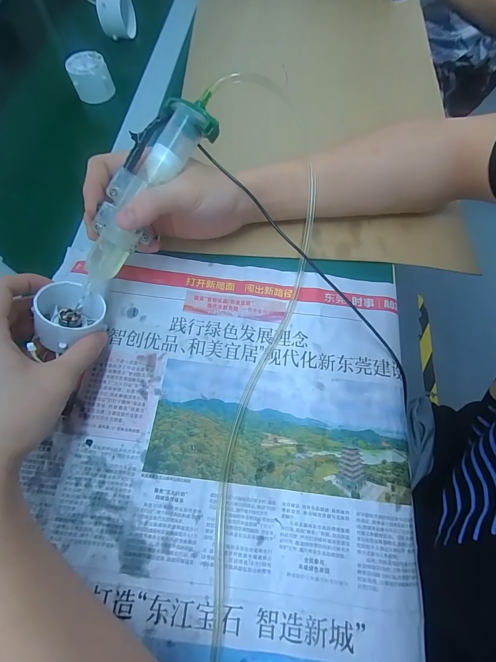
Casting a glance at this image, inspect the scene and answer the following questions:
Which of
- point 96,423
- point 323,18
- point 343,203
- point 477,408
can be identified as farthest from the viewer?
point 323,18

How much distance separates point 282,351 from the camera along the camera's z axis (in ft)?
0.938

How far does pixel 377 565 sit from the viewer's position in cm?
22.0

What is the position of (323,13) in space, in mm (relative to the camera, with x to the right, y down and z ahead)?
(123, -513, 498)

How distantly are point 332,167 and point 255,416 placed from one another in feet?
0.808

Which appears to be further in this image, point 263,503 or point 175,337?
point 175,337

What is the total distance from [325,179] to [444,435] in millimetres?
363

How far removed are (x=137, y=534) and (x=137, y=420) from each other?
82 millimetres

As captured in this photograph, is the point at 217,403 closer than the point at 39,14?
Yes

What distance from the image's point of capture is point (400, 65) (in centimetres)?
47.0

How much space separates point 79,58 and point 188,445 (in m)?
0.510

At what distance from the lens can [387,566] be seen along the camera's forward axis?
22.1 centimetres

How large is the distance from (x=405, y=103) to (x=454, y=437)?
51.8cm

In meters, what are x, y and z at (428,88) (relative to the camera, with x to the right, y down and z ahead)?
(0.278, -0.375, 0.475)

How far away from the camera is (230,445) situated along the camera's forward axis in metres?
0.253

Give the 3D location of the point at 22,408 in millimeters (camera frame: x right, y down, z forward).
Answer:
(-137, 47, 187)

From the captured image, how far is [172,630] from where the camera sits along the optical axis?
0.206 metres

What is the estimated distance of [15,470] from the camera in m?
0.175

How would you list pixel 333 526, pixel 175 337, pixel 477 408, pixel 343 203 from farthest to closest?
pixel 477 408 > pixel 343 203 > pixel 175 337 > pixel 333 526

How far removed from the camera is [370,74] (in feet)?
1.590

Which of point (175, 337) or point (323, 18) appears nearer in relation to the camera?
point (175, 337)

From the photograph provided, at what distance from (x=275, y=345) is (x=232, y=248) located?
0.115 m

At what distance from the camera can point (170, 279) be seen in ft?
1.023
